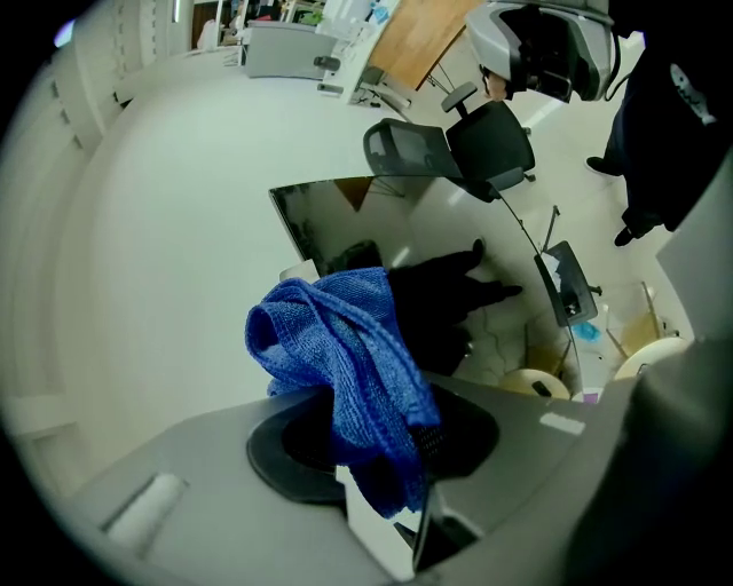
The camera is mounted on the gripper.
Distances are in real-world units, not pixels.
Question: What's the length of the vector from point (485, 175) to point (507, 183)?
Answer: Approximately 8.2 inches

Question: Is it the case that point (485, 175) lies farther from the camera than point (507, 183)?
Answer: Yes

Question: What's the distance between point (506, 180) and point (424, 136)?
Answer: Approximately 21.6 inches

